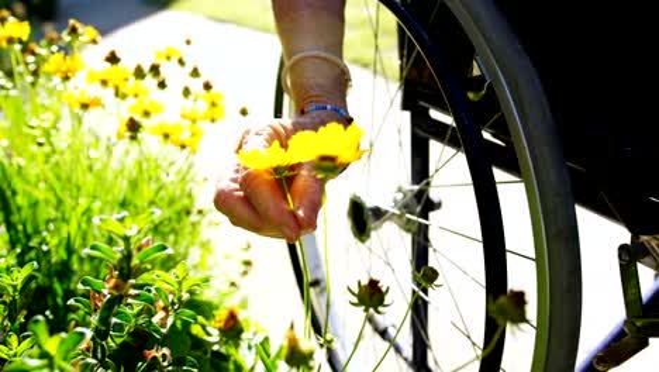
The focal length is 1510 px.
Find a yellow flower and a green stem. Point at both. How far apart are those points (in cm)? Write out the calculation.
Yellow flower: pixel (328, 147), depth ≈ 115.6 cm
Green stem: pixel (304, 271), depth ≈ 123.6 cm
Gap in the image plane ≈ 10.1 cm
Depth gap = 123.6 − 115.6 = 8.0 cm
Straight-line distance = √(gap in the image plane² + depth gap²) = √(10.1² + 8.0²) = 12.9 cm
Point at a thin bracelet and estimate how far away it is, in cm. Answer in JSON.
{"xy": [313, 55], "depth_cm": 147.0}
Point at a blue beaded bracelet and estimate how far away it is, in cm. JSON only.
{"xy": [327, 109], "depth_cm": 143.3}
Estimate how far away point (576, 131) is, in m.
1.38
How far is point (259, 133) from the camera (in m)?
1.35
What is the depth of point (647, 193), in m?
1.34
